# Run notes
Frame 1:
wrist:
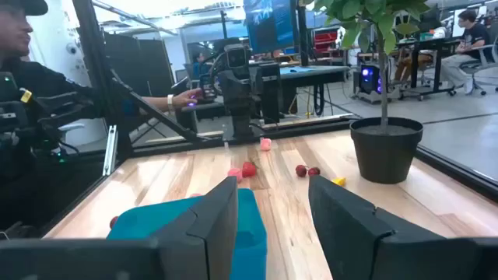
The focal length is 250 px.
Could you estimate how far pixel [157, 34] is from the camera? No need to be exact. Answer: Approx. 14 ft.
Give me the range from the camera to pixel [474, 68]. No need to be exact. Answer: Approx. 12 ft.
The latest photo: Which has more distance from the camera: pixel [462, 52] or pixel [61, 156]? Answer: Pixel [462, 52].
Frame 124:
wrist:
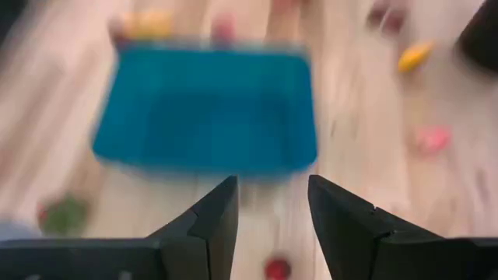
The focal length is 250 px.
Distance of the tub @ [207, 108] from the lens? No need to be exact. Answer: Approx. 1 ft.
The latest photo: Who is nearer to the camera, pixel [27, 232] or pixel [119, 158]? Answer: Pixel [119, 158].
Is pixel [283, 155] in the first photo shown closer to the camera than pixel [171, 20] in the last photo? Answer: Nope.
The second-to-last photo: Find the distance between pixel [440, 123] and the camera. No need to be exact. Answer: Approx. 10 ft.
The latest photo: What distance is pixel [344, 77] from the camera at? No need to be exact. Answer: Approx. 1 ft.
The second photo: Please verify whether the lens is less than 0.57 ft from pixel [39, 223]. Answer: Nope.
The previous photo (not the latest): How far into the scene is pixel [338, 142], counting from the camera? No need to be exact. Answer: Approx. 2 ft.
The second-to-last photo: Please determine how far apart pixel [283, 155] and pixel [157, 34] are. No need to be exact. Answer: Approx. 14 ft.
